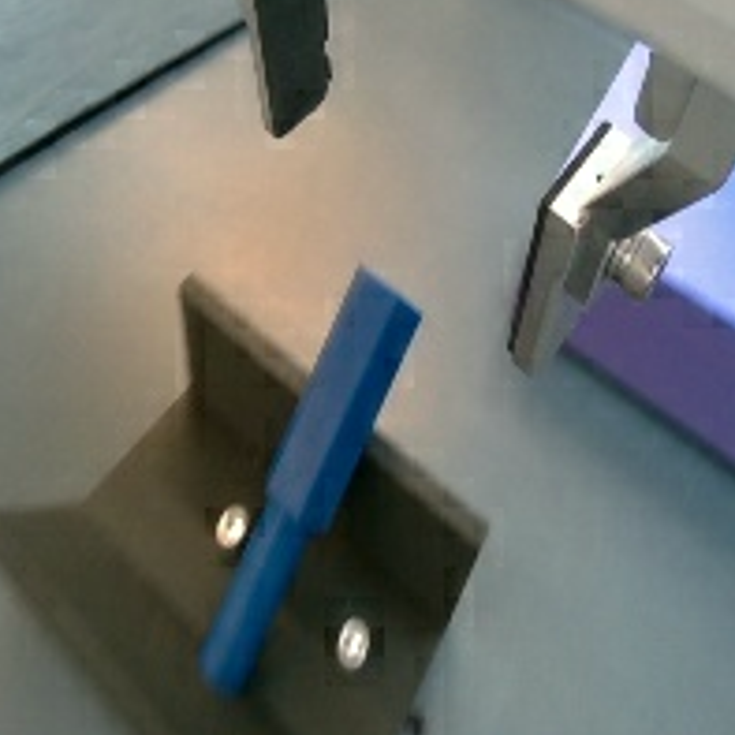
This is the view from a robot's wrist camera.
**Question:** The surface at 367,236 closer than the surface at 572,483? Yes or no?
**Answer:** no

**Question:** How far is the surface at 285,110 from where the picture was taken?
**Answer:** 17.2 cm

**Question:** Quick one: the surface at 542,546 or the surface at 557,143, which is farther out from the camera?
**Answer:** the surface at 557,143

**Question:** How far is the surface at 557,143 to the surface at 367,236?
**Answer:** 15.2 cm

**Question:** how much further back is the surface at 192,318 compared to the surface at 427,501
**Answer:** 3.3 cm

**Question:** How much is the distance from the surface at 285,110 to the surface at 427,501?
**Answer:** 9.7 cm

